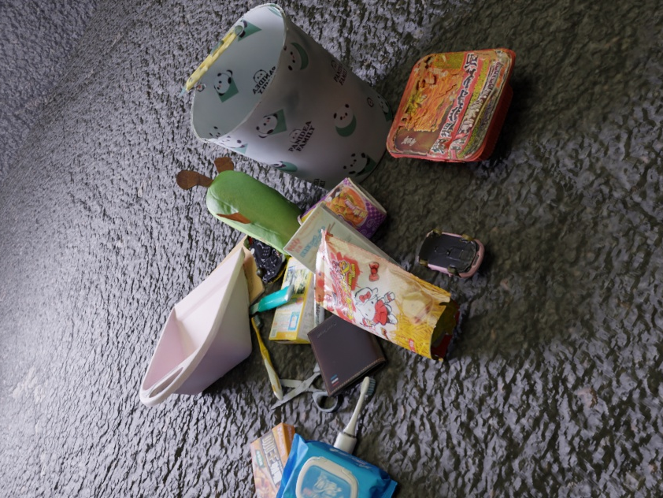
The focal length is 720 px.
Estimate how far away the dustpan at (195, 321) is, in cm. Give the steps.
Edge pixels: (240, 244), (143, 403)
Actual size across the view ≈ 31.8 cm
Apparent size = sqrt((240 - 143)^2 + (403 - 244)^2) = 186 px
Depth = focal length * actual size / apparent size = 720 * 31.8 / 186 = 123.1 cm
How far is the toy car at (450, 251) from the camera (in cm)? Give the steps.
Edge pixels: (421, 243), (482, 263)
Actual size across the view ≈ 8.4 cm
Apparent size = sqrt((482 - 421)^2 + (263 - 243)^2) = 64 px
Depth = focal length * actual size / apparent size = 720 * 8.4 / 64 = 94.5 cm
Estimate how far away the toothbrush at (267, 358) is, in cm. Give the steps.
Edge pixels: (254, 316), (280, 400)
Actual size across the view ≈ 14.1 cm
Apparent size = sqrt((280 - 254)^2 + (400 - 316)^2) = 88 px
Depth = focal length * actual size / apparent size = 720 * 14.1 / 88 = 115.4 cm
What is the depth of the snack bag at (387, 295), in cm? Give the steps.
Edge pixels: (315, 268), (455, 332)
Actual size across the view ≈ 19.9 cm
Apparent size = sqrt((455 - 315)^2 + (332 - 268)^2) = 154 px
Depth = focal length * actual size / apparent size = 720 * 19.9 / 154 = 93.0 cm
